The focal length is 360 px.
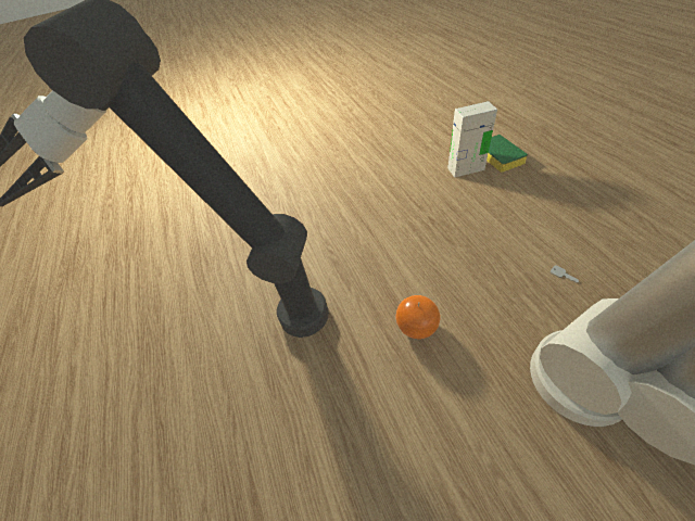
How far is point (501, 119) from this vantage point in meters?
1.060

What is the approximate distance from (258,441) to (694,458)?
558 millimetres

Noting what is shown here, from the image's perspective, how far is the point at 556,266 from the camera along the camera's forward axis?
698 mm

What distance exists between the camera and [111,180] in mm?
1090

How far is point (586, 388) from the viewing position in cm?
46.8

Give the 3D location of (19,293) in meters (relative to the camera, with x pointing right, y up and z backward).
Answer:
(-0.762, -0.077, -0.824)

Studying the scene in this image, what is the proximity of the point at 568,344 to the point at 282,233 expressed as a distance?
412 millimetres

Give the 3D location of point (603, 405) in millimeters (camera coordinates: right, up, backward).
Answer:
(330, -187, -458)

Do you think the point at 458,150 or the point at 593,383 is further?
the point at 458,150

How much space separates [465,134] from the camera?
823 mm

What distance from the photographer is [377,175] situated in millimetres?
956

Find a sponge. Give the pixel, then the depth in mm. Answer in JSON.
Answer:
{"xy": [505, 154], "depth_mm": 902}

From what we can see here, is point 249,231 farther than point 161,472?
No

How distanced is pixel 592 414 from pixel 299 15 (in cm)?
221.0

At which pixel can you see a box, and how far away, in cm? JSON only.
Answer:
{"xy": [471, 138], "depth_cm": 83.6}

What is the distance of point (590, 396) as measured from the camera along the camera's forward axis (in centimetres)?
47.1

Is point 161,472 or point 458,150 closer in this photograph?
point 161,472

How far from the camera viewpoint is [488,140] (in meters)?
0.851

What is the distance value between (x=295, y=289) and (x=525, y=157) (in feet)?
2.266
